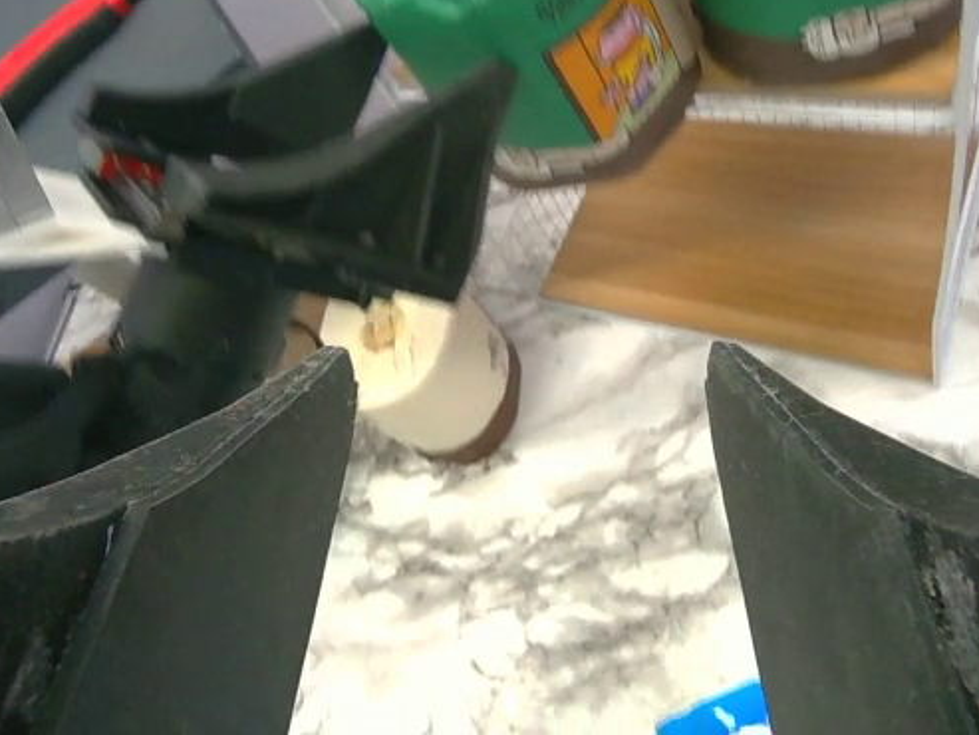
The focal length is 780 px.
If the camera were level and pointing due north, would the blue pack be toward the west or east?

east

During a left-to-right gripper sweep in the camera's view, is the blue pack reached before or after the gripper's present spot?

after

